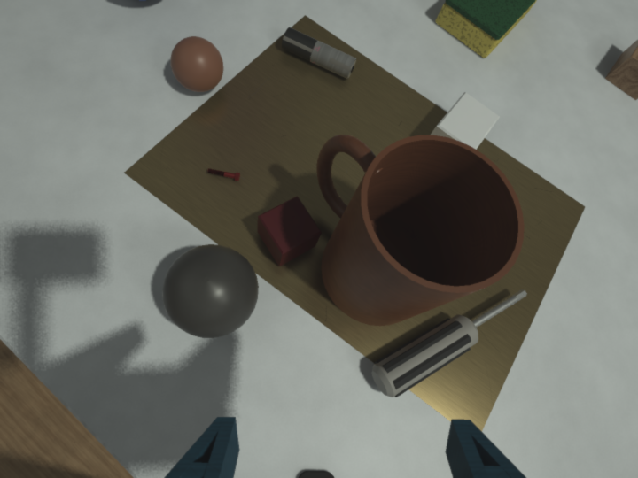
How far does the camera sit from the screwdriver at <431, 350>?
25.0 cm
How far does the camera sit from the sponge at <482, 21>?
36.1 cm
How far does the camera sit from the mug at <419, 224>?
27.8 cm
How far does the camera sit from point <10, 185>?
26.7 cm
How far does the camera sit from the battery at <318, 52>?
33.2 cm
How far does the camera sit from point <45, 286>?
24.8 cm
